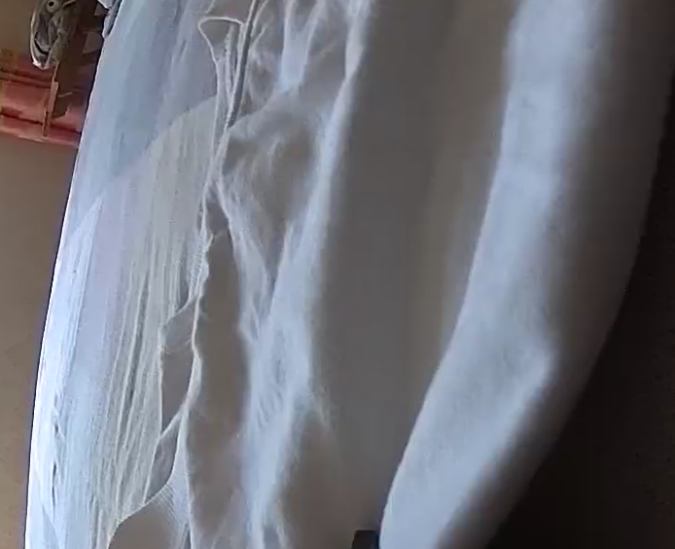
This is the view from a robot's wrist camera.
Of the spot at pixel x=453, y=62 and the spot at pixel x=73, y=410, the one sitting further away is the spot at pixel x=73, y=410.
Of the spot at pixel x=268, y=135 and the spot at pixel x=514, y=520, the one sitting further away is the spot at pixel x=268, y=135.
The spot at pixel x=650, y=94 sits 9.8 cm from the camera.
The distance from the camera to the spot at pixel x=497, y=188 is 11.7 cm.
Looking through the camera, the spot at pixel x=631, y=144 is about 9.8 cm away.
